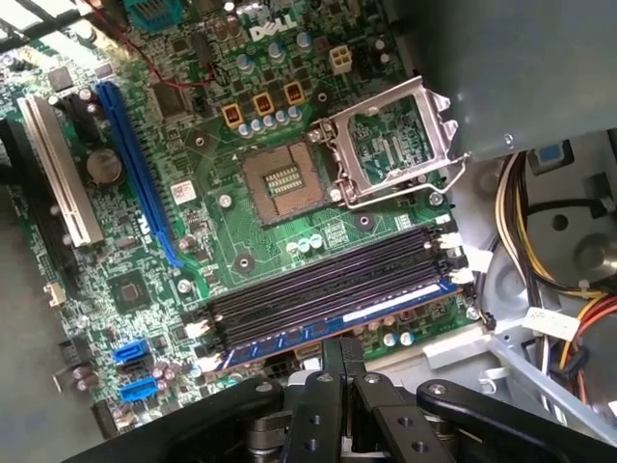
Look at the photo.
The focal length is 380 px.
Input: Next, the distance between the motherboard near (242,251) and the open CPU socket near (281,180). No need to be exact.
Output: My estimate is 0.05 metres.
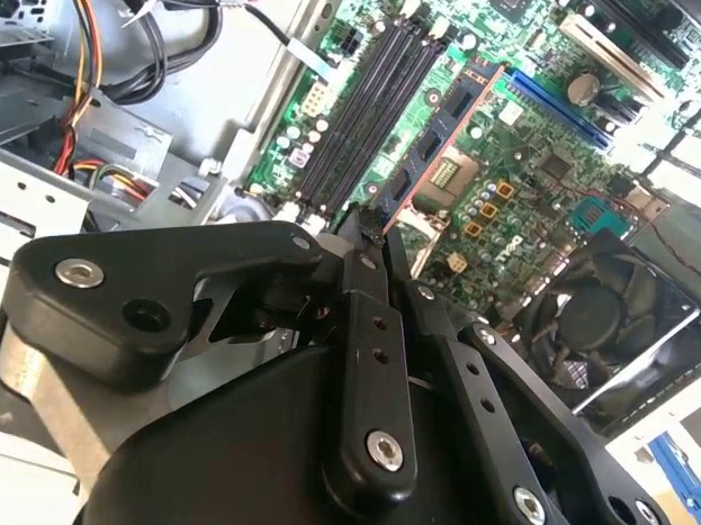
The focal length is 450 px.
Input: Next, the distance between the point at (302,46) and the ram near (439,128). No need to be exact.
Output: My estimate is 0.15 metres.
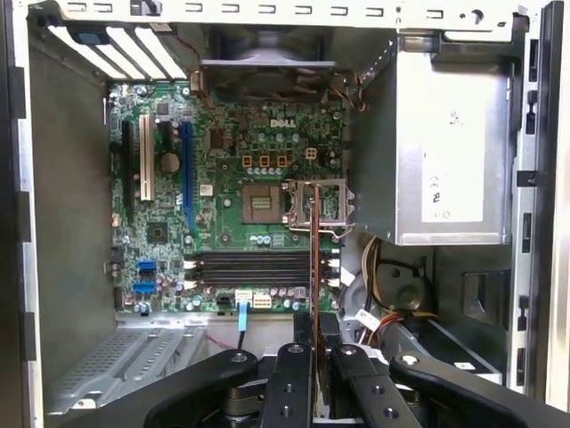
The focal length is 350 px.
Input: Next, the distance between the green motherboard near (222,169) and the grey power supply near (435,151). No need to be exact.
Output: My estimate is 0.22 metres.
